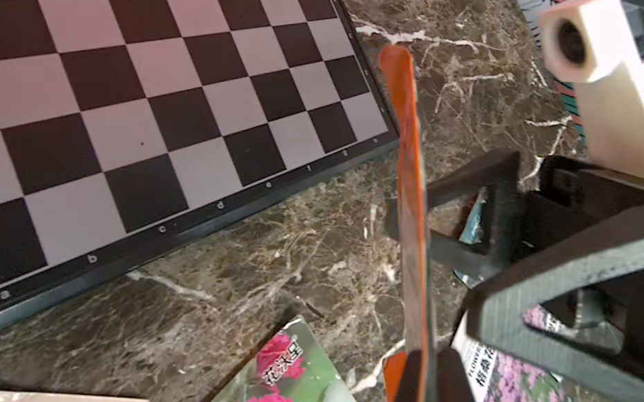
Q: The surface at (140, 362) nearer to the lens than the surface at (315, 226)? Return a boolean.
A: true
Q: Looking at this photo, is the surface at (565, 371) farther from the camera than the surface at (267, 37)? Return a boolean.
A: false
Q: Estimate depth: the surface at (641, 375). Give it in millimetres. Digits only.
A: 129
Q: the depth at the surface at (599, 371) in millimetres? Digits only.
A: 130
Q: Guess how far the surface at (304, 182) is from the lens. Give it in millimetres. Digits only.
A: 324
